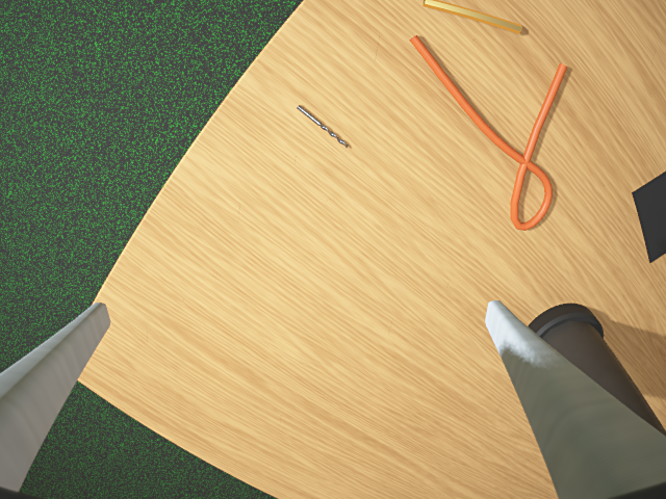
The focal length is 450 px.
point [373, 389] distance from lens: 44 cm.
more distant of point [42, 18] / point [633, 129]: Point [42, 18].
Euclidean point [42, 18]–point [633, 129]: 137 cm.
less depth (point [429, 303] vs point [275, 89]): Point [275, 89].
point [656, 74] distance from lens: 30 cm.
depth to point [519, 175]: 34 cm.
